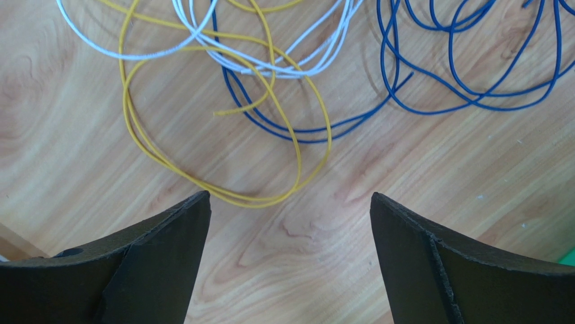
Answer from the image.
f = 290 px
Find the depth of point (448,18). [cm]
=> Approximately 16.3cm.
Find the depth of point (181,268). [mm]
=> Around 110mm.
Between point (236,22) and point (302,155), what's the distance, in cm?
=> I get 8.4cm.
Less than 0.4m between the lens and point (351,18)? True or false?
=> True
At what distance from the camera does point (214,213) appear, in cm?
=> The depth is 18.8cm.
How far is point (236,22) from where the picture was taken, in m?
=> Roughly 0.160m.
